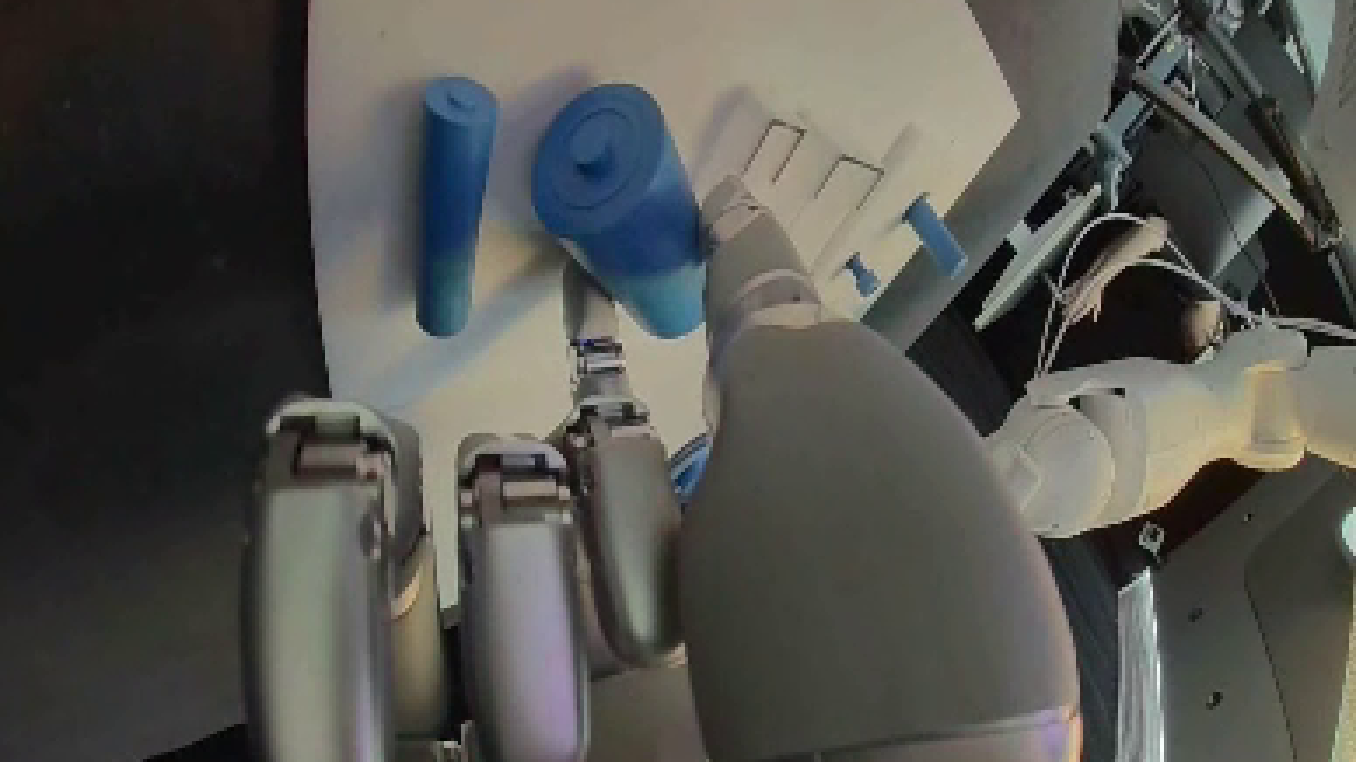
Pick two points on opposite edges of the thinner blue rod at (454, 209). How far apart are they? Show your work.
Real span ≈ 4.9 cm
Endpoints: (447, 334), (462, 79)
Span in the image = √((462 − 447)² + (334 − 79)²) = 255 px
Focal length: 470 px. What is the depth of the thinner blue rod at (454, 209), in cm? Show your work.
Depth = focal length × real span ÷ span in the image = 470 × 4.9 ÷ 255 = 9.0 cm
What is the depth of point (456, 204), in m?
0.084
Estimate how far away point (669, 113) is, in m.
0.121
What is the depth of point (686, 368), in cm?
25.1
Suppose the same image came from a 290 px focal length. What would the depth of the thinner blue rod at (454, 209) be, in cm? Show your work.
Depth = focal length × real span ÷ span in the image = 290 × 4.9 ÷ 255 = 5.6 cm
